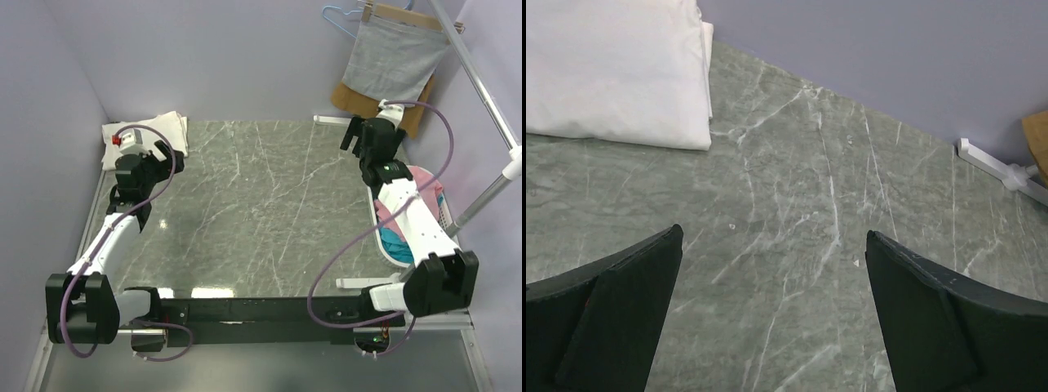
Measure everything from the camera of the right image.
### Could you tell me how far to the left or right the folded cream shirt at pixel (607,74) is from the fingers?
Left: 18.4 centimeters.

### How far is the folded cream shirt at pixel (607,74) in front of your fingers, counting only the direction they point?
Around 22.7 centimeters.

